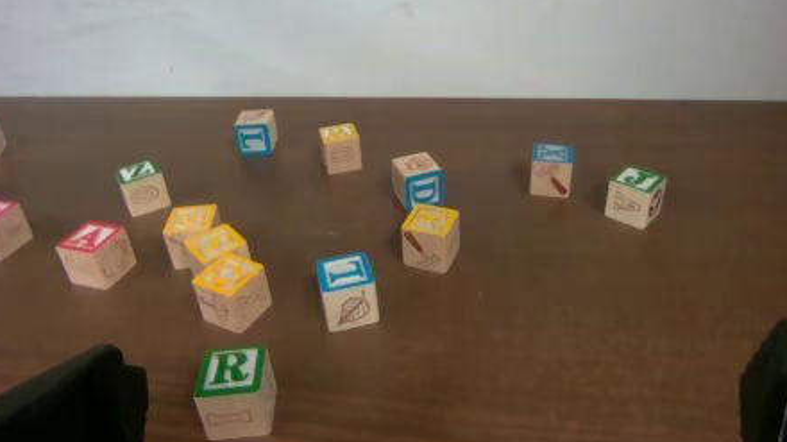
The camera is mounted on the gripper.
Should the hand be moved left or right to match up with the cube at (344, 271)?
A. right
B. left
B.
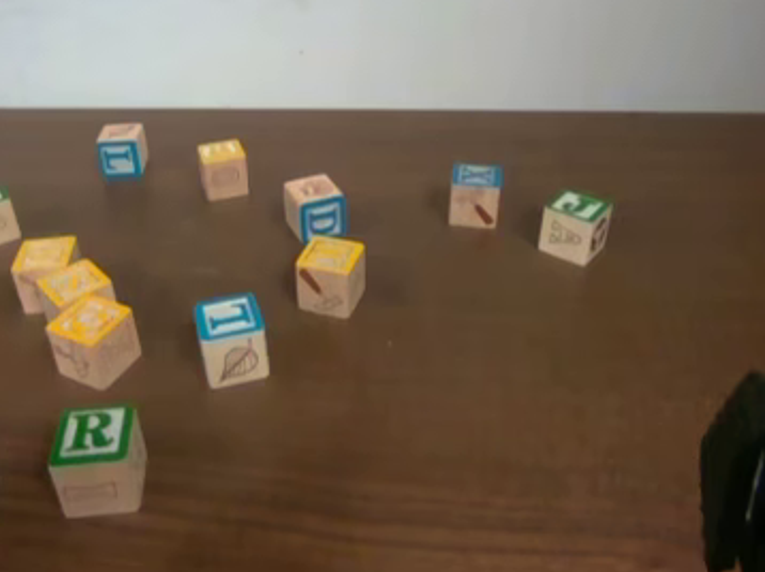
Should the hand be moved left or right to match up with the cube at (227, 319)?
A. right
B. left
B.
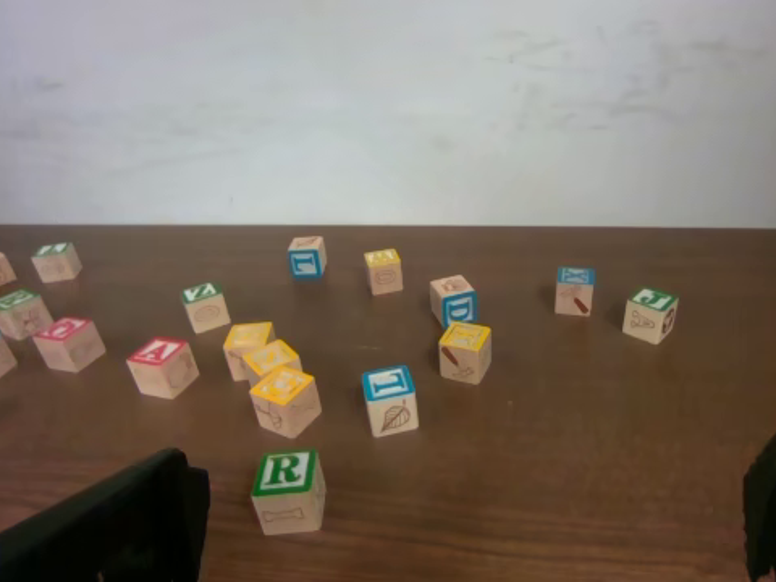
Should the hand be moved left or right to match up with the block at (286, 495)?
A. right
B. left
B.
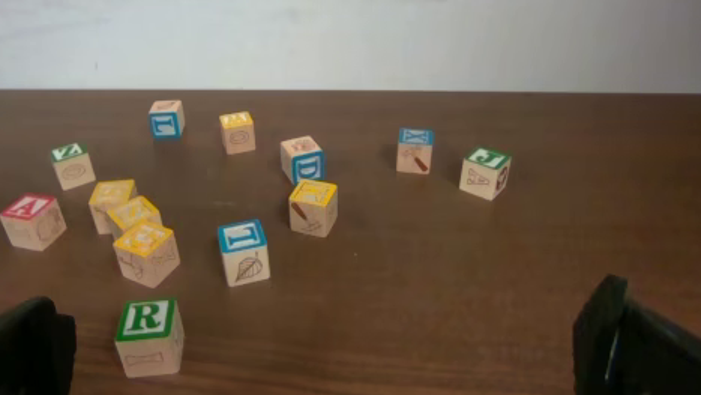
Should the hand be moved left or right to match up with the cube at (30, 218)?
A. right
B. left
B.
